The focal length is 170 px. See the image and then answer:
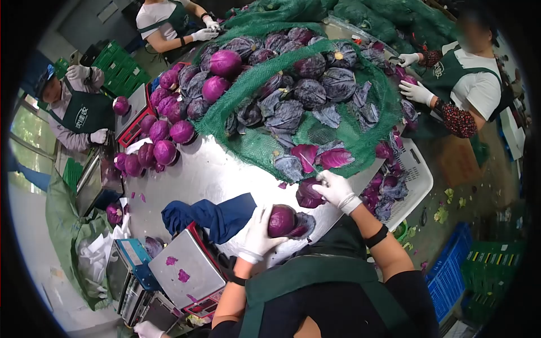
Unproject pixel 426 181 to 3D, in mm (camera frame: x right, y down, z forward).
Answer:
(910, 89, 722)

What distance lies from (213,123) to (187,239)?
0.387 m

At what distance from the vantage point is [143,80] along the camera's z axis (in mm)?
1949

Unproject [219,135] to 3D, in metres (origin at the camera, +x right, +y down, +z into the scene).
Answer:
(-0.167, -0.100, 0.524)

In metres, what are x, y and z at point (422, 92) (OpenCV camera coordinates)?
(0.637, -0.317, 0.472)

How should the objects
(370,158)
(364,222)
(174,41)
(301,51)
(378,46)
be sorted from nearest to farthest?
(364,222) → (301,51) → (370,158) → (378,46) → (174,41)

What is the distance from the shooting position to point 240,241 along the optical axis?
0.549 meters

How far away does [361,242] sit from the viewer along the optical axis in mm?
492

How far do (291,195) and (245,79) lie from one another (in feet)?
1.316

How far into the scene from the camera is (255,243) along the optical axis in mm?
410

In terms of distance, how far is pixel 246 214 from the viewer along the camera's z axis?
564 millimetres

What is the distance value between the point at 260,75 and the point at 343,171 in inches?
15.94

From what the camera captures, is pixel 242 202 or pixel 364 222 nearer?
pixel 364 222

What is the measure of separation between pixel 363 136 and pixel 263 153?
369 millimetres

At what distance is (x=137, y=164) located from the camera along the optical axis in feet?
2.086

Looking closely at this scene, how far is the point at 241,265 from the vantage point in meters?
0.378

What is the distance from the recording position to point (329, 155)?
55.5 centimetres

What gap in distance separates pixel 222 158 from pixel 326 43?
57.1 centimetres

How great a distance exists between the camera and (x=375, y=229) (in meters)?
0.338

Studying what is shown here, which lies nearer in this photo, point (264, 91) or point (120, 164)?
point (264, 91)

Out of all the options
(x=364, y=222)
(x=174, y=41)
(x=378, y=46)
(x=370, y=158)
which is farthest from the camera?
(x=174, y=41)

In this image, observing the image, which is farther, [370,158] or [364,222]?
[370,158]

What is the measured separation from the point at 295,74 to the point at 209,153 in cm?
44.5
